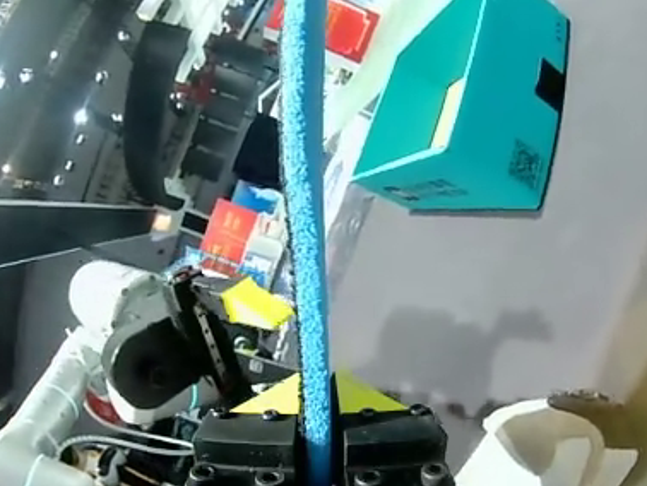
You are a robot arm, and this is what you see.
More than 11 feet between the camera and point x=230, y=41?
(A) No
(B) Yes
B

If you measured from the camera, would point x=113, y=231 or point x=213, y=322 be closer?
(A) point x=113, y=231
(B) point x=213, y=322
B

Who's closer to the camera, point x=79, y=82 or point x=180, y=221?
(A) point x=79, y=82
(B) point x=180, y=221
A

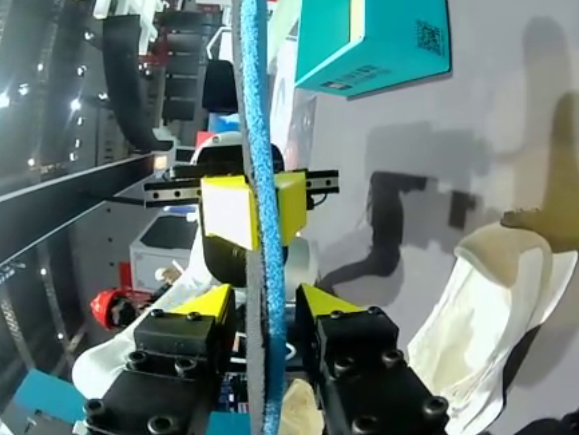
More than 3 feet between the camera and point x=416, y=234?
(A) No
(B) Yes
A

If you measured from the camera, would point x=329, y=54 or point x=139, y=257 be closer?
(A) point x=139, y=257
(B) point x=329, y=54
B

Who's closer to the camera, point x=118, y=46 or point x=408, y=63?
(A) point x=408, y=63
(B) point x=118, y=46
A

